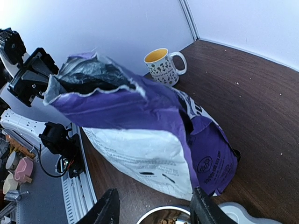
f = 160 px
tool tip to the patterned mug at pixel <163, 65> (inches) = 17.3
